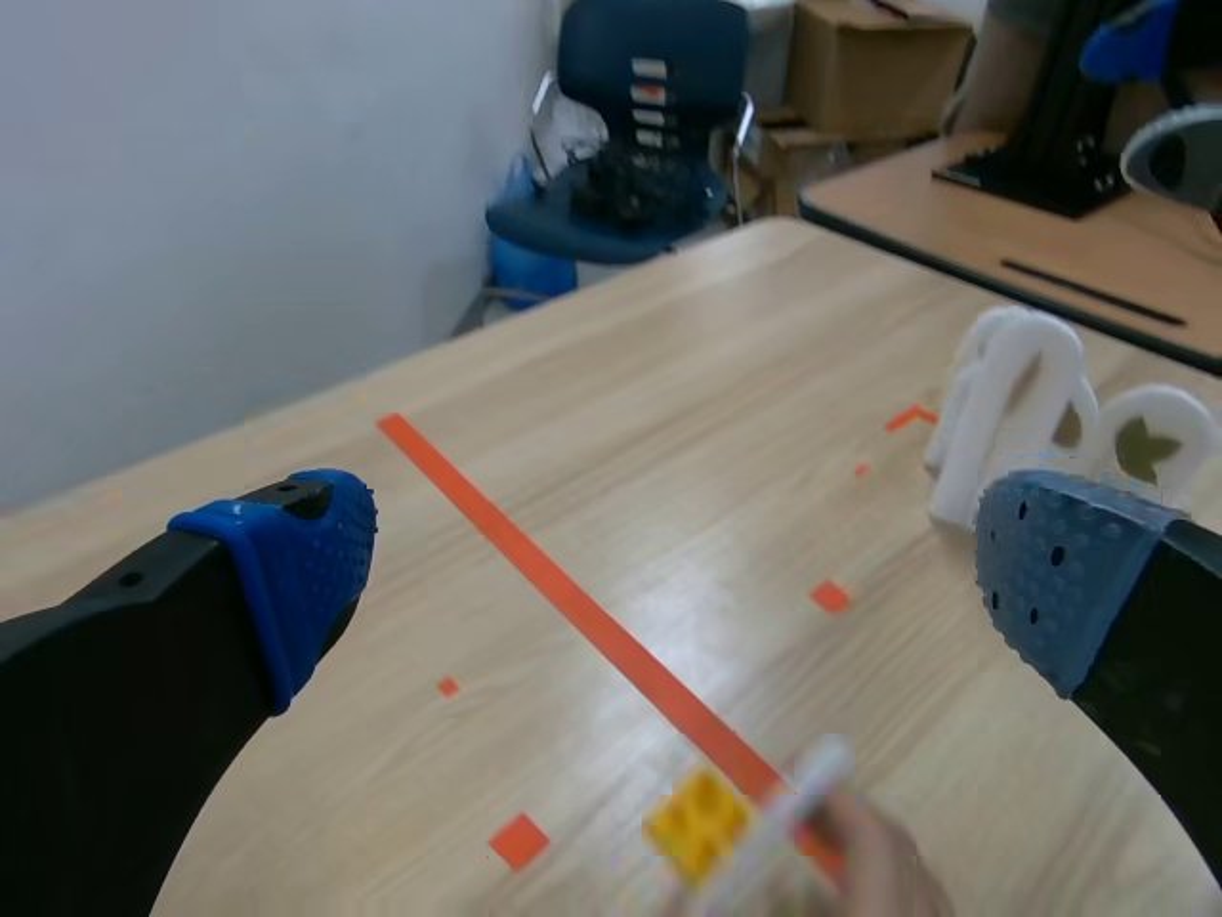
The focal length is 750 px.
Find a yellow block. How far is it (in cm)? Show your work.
Location: (697, 826)
Endpoints: (667, 856), (734, 793)
Size in the image = √((734 - 667)² + (856 - 793)²) = 92 px
True size ≈ 4.1 cm
Distance from the camera = focal length · true size / size in the image = 750 · 4.1 / 92 = 33.4 cm
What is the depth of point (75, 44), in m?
0.78
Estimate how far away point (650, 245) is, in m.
1.56
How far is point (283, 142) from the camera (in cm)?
112.9
